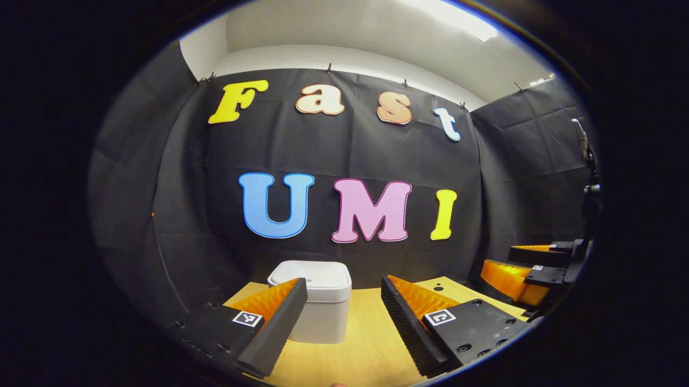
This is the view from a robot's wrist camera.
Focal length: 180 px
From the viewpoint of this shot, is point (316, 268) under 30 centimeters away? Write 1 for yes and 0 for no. 0
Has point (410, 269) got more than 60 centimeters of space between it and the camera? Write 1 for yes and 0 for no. 1
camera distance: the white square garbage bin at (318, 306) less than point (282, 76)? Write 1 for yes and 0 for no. 1
